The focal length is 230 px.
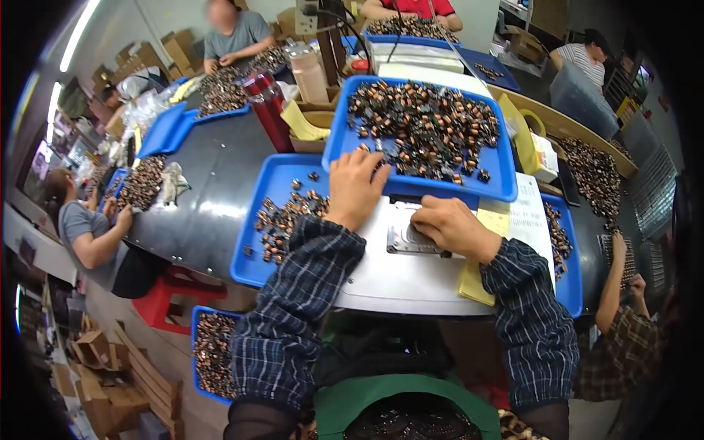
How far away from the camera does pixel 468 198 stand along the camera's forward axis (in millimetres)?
317

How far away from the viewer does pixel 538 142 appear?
0.405 meters

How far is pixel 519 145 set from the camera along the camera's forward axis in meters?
0.468

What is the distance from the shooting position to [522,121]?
1.439ft

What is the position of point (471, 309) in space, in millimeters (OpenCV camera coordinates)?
(172, 115, 263)

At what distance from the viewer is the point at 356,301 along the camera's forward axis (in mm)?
284

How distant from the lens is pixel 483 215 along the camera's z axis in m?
0.309

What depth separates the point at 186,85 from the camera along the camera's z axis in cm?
95.1

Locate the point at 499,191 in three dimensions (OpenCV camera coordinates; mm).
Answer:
(254, -58, 311)

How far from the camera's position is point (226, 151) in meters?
0.638

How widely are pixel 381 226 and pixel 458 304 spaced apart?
159 mm

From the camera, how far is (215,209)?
0.548 metres

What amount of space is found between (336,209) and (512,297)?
0.842 ft

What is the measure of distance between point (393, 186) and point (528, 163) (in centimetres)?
41.2

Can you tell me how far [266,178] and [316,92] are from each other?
0.857 ft

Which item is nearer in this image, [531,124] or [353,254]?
[353,254]

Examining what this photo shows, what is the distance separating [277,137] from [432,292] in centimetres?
49.4

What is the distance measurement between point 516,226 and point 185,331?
1.521 meters

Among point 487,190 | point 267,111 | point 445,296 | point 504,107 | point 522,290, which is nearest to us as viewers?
point 522,290

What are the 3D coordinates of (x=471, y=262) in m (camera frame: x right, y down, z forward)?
(0.174, 0.051, 0.281)

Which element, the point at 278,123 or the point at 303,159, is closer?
the point at 278,123

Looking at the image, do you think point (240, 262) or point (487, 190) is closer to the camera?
point (487, 190)

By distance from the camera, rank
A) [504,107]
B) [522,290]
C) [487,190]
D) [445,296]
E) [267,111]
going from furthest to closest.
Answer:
[504,107], [267,111], [487,190], [445,296], [522,290]
